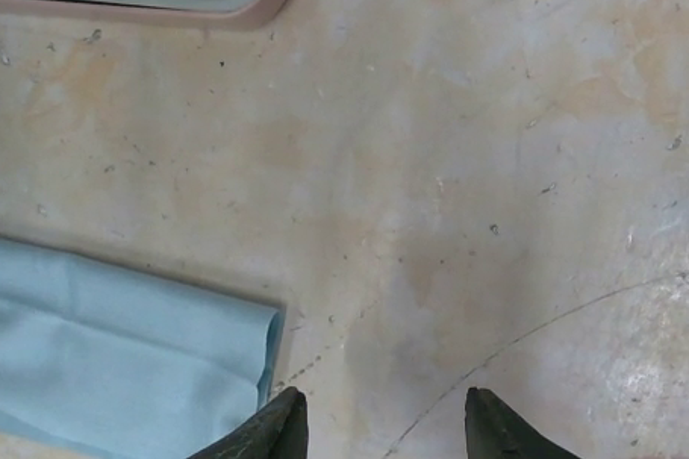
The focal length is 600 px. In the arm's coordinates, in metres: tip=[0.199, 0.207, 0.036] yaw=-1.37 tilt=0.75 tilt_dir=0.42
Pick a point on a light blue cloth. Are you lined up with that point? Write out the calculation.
Light blue cloth: pixel (109, 362)
Going straight down, the gripper lands at: (408, 373)
Offset right in the picture ≈ -0.099 m
Offset up in the picture ≈ -0.001 m
Picture right, in the arm's axes = (cos(yaw), sin(yaw)) = (cos(-1.37), sin(-1.37)) = (0.199, -0.980)
Picture up, in the arm's axes = (-sin(yaw), cos(yaw)) = (0.980, 0.199)
Move = offset right × picture right + offset up × picture up = -0.099 × (0.199, -0.980) + (-0.001) × (0.980, 0.199) = (-0.021, 0.097) m
Target = tip + move = (0.199, 0.207) + (-0.021, 0.097) = (0.178, 0.304) m
Distance to move = √((-0.021)² + 0.097²) = 0.099 m
Lined up (within 0.02 m)? 0.099 ≥ 0.02, so no
